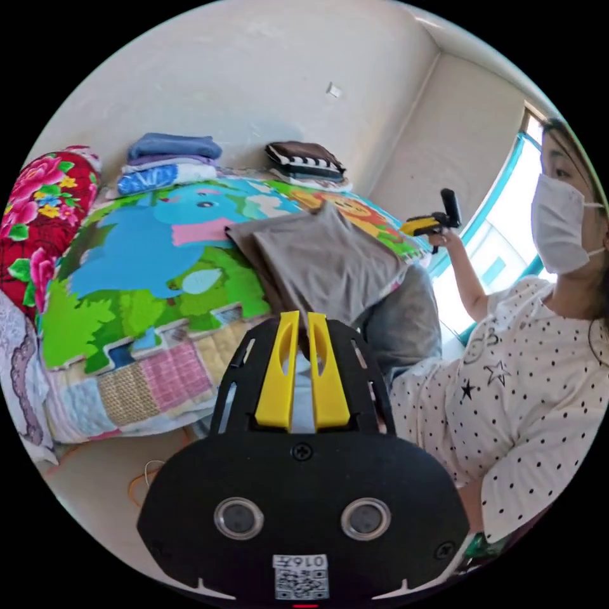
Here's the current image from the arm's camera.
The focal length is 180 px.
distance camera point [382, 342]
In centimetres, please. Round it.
approx. 66 centimetres
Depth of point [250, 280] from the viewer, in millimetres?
approx. 303 millimetres
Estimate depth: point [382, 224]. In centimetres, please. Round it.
approx. 78 centimetres
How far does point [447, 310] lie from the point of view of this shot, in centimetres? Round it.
approx. 191 centimetres
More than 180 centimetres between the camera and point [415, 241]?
nope
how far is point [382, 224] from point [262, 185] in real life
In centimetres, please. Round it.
approx. 61 centimetres
